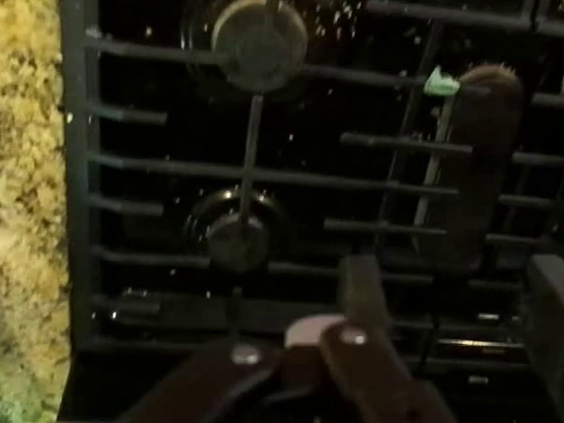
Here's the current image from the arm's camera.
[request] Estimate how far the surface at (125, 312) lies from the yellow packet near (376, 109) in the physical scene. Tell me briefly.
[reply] The camera can't see the yellow packet from here.
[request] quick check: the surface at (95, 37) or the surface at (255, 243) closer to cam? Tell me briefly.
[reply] The surface at (95, 37) is nearer the lens.
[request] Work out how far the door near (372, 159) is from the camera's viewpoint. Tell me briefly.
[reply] No door in view, so I can't say.
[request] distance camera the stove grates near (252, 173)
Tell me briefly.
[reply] 0.657m, roughly.
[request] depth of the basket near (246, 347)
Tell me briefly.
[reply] I don't see any basket in this image.
